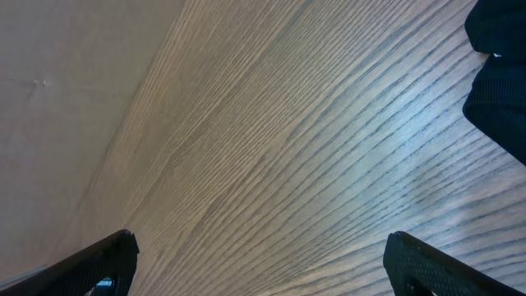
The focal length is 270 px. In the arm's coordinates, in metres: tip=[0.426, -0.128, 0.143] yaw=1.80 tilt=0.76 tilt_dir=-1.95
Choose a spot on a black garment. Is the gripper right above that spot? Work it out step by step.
Black garment: pixel (496, 23)
Where the gripper would land: (377, 186)
Offset right in the picture ≈ 0.069 m
Offset up in the picture ≈ 0.107 m
Picture right, in the arm's axes = (cos(yaw), sin(yaw)) = (cos(1.80), sin(1.80)) = (-0.227, 0.974)
Picture up, in the arm's axes = (-sin(yaw), cos(yaw)) = (-0.974, -0.227)
Move = offset right × picture right + offset up × picture up = 0.069 × (-0.227, 0.974) + 0.107 × (-0.974, -0.227) = (-0.120, 0.043) m
Goal = tip + move = (0.426, -0.128) + (-0.120, 0.043) = (0.306, -0.085) m
Length of the move = √((-0.120)² + 0.043²) = 0.127 m
Lined up (within 0.02 m)? 0.127 ≥ 0.02, so no
